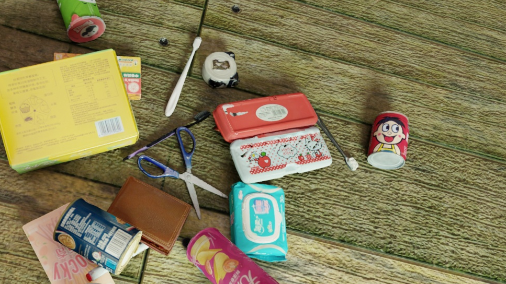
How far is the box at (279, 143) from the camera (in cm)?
86.0
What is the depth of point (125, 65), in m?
0.854
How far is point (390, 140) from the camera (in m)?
0.871
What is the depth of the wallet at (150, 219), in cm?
78.5
